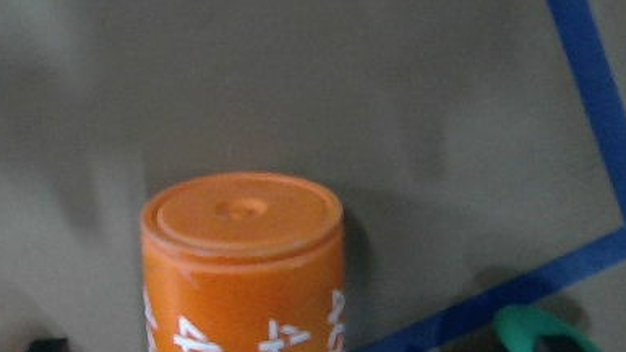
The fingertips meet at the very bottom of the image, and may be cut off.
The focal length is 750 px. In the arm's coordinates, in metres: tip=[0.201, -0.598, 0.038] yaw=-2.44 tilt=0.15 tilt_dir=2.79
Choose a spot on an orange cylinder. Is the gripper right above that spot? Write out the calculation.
Orange cylinder: pixel (244, 245)
Where the gripper would land: (303, 347)
Gap right in the picture ≈ -0.013 m
Gap up in the picture ≈ 0.024 m
Picture right, in the arm's axes = (cos(yaw), sin(yaw)) = (cos(-2.44), sin(-2.44)) = (-0.764, -0.645)
Picture up, in the arm's axes = (-sin(yaw), cos(yaw)) = (0.645, -0.764)
Move = gap right × picture right + gap up × picture up = -0.013 × (-0.764, -0.645) + 0.024 × (0.645, -0.764) = (0.025, -0.010) m
New position = tip + move = (0.201, -0.598) + (0.025, -0.010) = (0.226, -0.608) m
Length of the move = √(0.025² + (-0.010)²) = 0.027 m
Lined up (within 0.02 m)? 0.027 ≥ 0.02, so no
